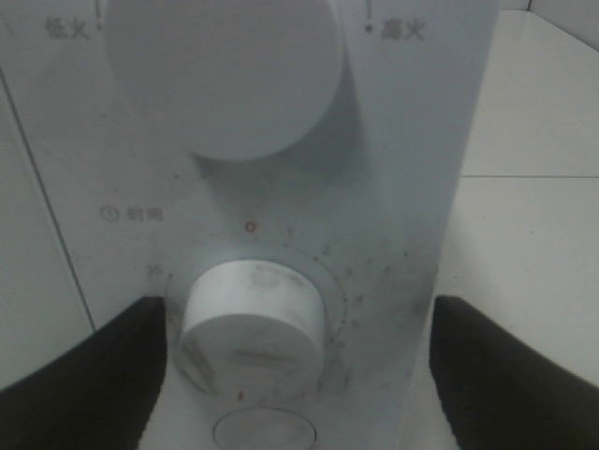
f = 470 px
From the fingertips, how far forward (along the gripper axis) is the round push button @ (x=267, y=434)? Roughly 2.4 cm ahead of the tips.
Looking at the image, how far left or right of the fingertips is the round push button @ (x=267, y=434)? Roughly 1.1 cm left for the round push button @ (x=267, y=434).
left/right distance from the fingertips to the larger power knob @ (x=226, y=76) It's 1.3 cm left.
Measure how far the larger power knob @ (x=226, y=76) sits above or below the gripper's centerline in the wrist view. About 6.5 cm up.
